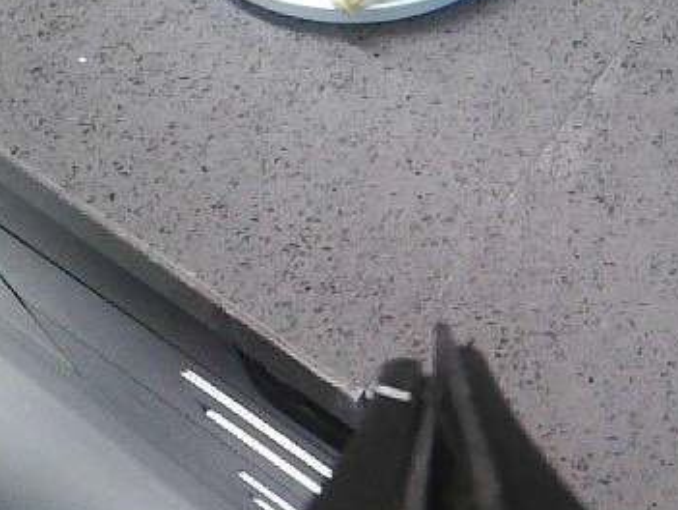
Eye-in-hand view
**Estimate the camera's range to the spot at pixel (82, 416). In centimeters, please. Reply in plain English.**
About 123.4 centimetres from the camera.

**Estimate the camera's range to the spot at pixel (468, 414). In centimeters, please. Reply in plain English.**
About 9.7 centimetres from the camera.

**Estimate the camera's range to the spot at pixel (578, 161). In centimeters, please. Reply in plain English.**
About 36.1 centimetres from the camera.

